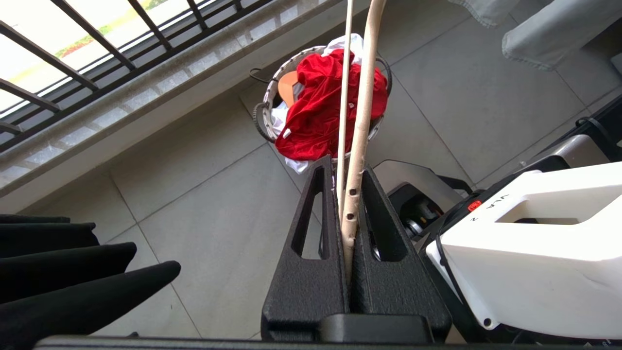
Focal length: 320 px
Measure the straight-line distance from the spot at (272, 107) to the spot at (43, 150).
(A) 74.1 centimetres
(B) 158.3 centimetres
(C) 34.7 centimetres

(A) 74.1 centimetres

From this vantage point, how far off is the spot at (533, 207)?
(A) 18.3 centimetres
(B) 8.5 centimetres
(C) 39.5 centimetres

(C) 39.5 centimetres

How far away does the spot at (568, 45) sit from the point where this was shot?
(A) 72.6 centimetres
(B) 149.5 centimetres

(A) 72.6 centimetres

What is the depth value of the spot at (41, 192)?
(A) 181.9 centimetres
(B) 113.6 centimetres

(B) 113.6 centimetres

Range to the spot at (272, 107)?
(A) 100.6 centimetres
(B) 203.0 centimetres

(A) 100.6 centimetres

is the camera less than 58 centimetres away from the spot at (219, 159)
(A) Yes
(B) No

(B) No

